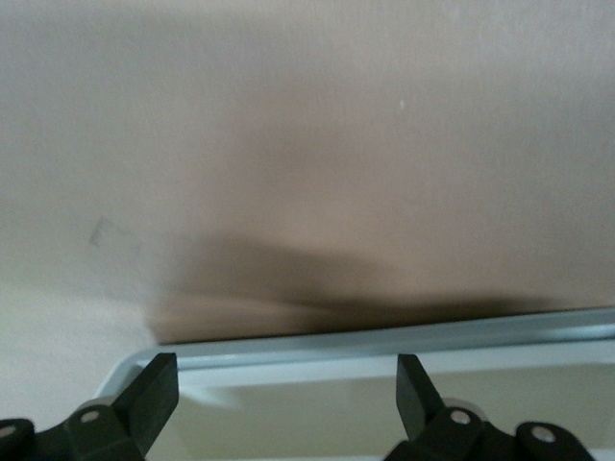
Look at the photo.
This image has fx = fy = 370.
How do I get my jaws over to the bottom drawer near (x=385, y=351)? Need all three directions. Travel 49 mm right, 0 mm up and 26 mm forward.
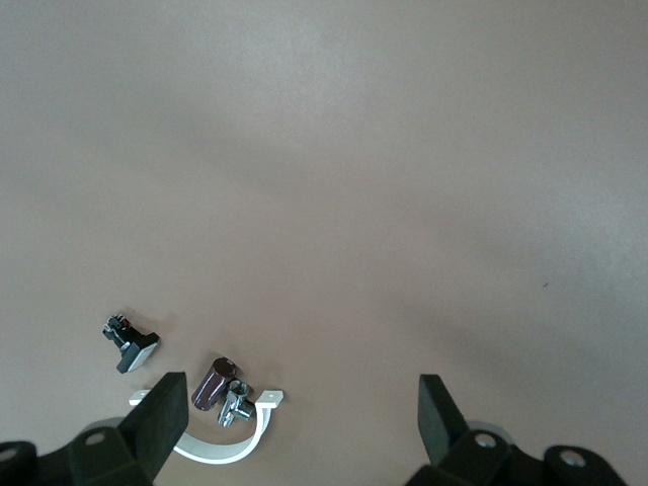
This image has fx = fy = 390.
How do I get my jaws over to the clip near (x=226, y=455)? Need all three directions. Travel 116 mm left, 223 mm down and 301 mm forward.
